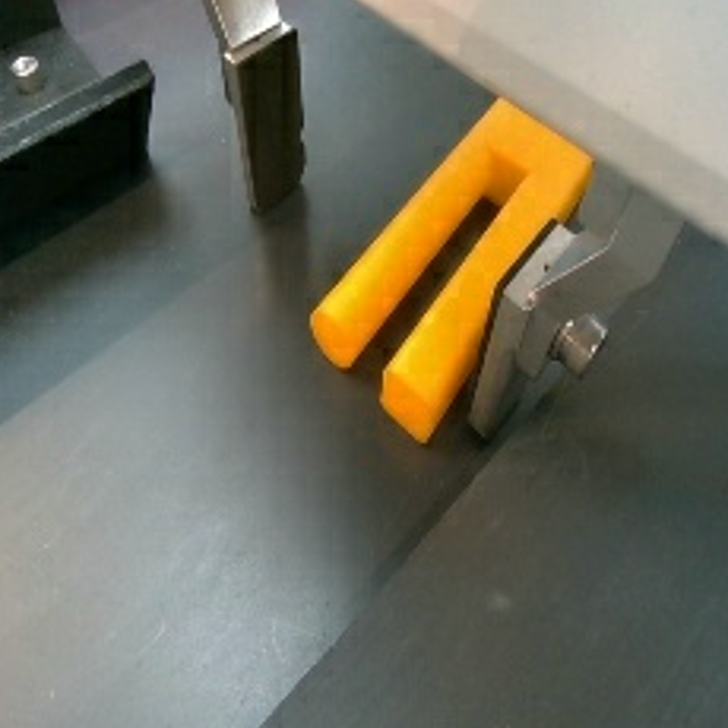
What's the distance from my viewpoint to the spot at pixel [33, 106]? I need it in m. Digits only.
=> 0.179
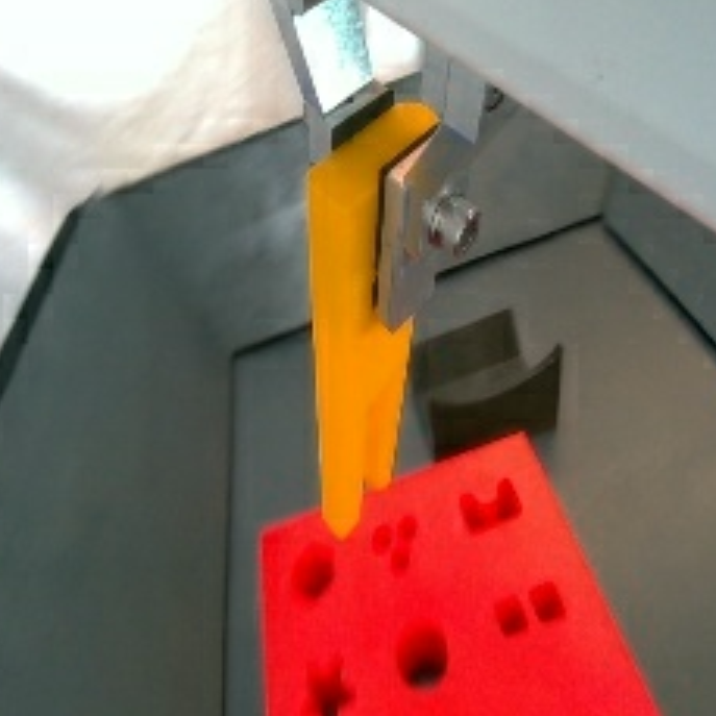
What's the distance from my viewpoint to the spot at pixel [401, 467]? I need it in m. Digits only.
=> 0.479
